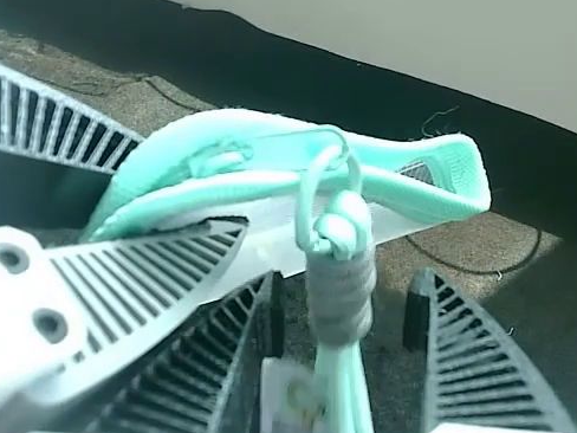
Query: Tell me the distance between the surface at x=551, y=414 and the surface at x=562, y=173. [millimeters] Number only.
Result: 369
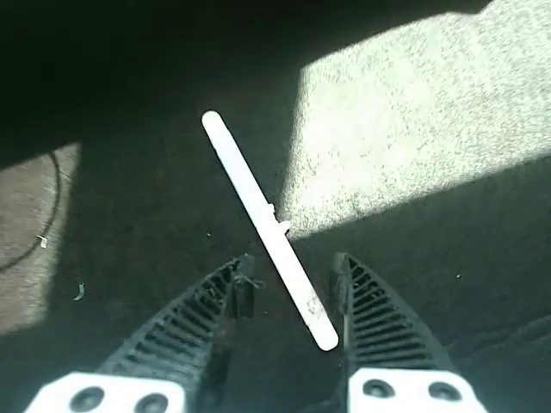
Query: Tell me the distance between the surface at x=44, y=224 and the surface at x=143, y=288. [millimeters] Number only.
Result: 83
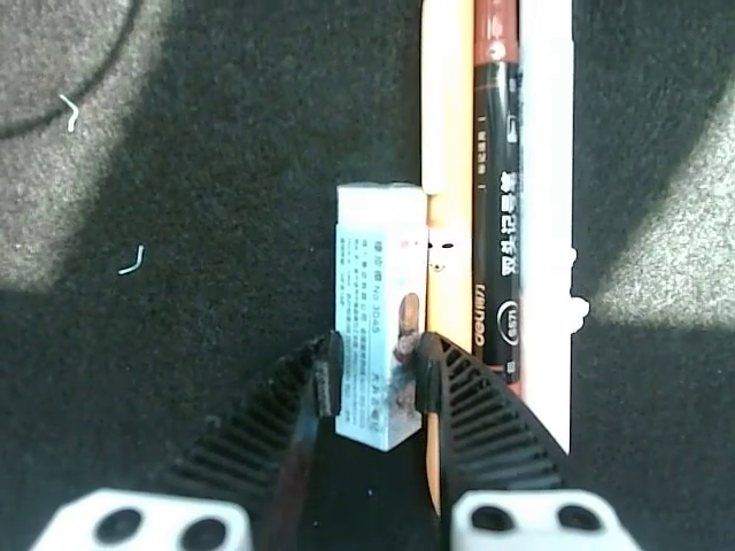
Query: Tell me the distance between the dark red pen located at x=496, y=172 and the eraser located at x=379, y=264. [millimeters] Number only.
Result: 39
